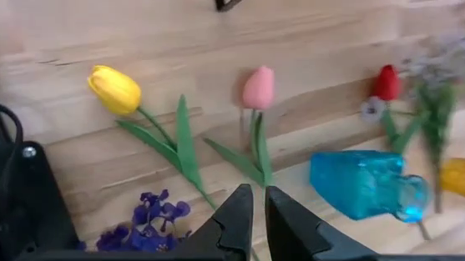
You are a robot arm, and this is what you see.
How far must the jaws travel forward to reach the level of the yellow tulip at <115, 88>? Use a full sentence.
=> Along where the gripper points, the separation between its tips and the yellow tulip at <115, 88> is 13.6 cm.
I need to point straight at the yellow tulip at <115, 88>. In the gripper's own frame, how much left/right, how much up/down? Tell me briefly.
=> You'd move 11.4 cm to the left and 2.8 cm up.
